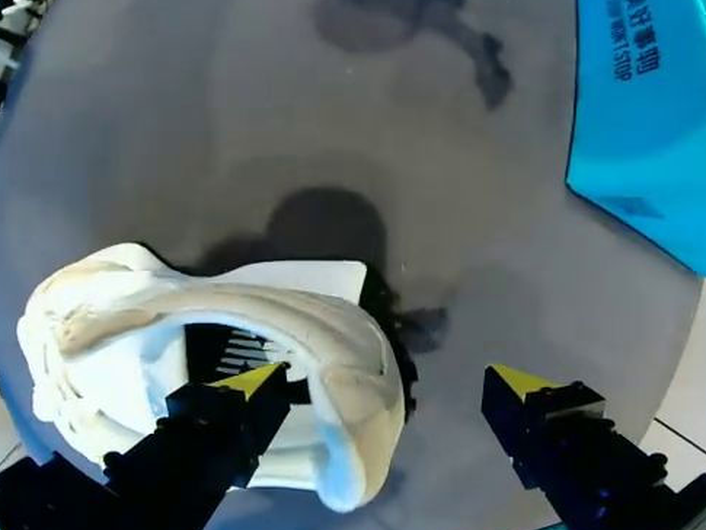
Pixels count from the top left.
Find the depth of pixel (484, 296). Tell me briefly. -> About 18.9 cm from the camera.
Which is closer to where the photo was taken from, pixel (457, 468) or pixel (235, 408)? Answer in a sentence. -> That's pixel (235, 408).
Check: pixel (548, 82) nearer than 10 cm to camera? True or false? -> false
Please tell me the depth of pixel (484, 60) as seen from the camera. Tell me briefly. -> Estimated at 16.6 cm.
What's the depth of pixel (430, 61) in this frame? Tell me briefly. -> 16.6 cm, roughly.
